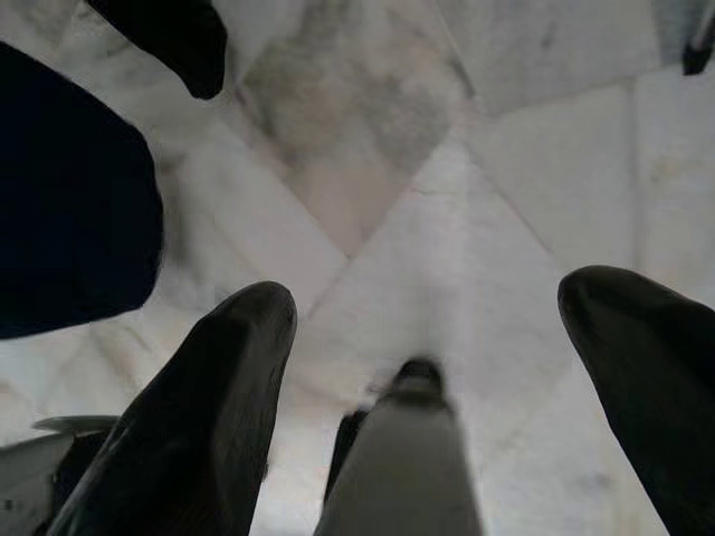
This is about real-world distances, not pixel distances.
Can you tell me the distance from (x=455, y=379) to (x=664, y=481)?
56.1 cm

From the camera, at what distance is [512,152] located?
0.609 metres

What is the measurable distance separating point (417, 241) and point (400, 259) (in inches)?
1.33

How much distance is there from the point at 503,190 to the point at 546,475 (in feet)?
1.256

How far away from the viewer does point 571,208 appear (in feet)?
1.955

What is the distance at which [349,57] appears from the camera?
648 millimetres

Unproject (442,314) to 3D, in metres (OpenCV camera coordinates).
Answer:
(0.113, 0.070, 0.616)

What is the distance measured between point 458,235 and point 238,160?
1.116ft

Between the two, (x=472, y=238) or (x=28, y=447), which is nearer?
(x=28, y=447)

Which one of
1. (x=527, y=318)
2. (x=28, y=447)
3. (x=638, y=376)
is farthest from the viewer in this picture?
(x=527, y=318)

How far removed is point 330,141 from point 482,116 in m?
0.214

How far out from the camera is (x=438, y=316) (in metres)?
0.617

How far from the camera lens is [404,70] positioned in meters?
0.635

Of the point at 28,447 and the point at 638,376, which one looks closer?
the point at 638,376

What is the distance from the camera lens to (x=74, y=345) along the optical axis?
2.326 feet

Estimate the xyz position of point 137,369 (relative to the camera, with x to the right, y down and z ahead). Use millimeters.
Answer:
(-341, 163, 690)

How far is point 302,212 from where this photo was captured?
65.2cm

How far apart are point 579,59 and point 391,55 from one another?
9.91 inches

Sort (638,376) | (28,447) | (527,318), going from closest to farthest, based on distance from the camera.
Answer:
(638,376)
(28,447)
(527,318)

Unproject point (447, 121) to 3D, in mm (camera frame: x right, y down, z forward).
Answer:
(121, -196, 623)

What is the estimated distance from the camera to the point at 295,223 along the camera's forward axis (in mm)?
653

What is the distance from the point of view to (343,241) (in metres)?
0.640
